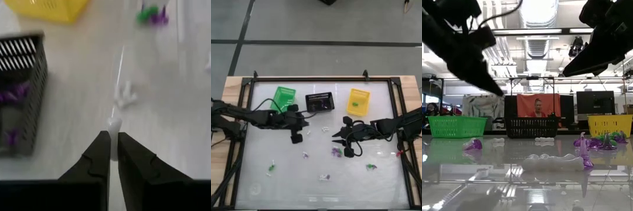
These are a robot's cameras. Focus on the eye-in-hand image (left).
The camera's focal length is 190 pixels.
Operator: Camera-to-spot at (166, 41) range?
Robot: 10.6 in
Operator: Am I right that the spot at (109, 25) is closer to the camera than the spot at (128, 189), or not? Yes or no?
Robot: No
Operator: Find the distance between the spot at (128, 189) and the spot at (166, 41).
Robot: 9.4 in
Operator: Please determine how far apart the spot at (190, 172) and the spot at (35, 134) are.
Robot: 6.6 in
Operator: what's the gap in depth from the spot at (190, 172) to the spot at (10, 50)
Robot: 2.4 in
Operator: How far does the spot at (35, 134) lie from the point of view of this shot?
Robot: 8.5 in
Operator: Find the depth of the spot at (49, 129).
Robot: 8.7 in
